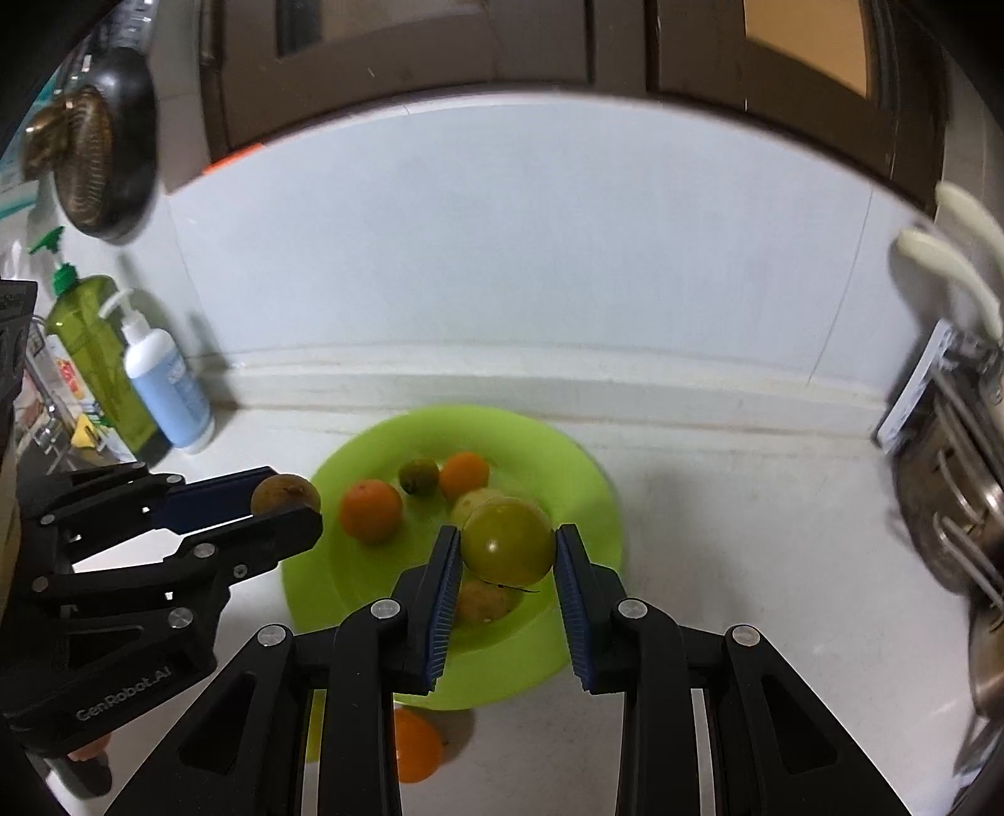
Q: If the green fruit near (x=507, y=539) is ranked as more distant from the camera than the orange near (x=371, y=508), is that ranking correct or wrong?
A: wrong
Q: If a second camera were placed far out along the first camera's view direction, facing back at it, which object would it see as closer, the green fruit near (x=507, y=539) or the orange near (x=371, y=508)?
A: the orange
